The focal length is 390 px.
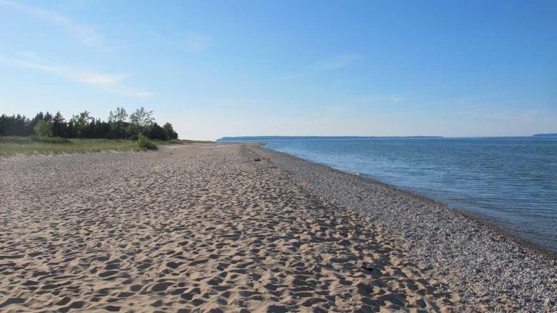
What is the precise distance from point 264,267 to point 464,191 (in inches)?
724

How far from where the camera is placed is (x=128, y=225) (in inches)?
381

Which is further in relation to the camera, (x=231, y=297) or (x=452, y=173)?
(x=452, y=173)

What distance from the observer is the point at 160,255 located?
23.9 ft

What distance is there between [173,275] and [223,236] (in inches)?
99.5

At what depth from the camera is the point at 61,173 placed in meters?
23.1

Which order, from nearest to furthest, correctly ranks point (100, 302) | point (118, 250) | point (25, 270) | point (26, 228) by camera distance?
point (100, 302), point (25, 270), point (118, 250), point (26, 228)

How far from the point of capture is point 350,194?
1798cm

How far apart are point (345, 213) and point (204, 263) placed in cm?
691

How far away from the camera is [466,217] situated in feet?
46.3

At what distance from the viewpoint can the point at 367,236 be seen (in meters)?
10.0

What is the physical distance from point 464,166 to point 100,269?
3917 cm

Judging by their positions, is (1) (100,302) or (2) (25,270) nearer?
(1) (100,302)

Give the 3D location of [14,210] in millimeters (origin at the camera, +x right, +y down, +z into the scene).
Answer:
(-7922, 1630, 11570)

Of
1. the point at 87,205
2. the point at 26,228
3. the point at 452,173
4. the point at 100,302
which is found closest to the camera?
the point at 100,302

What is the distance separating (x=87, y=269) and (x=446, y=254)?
758cm

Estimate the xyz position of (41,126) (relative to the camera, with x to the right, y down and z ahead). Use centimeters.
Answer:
(-4729, -592, 7688)

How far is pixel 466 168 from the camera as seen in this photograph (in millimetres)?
37281

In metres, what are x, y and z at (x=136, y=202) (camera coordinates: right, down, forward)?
(-4.81, 1.54, 13.04)

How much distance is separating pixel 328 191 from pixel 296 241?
1027 cm

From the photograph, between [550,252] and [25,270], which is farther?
[550,252]

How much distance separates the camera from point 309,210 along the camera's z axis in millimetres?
12203

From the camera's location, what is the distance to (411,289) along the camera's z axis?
254 inches
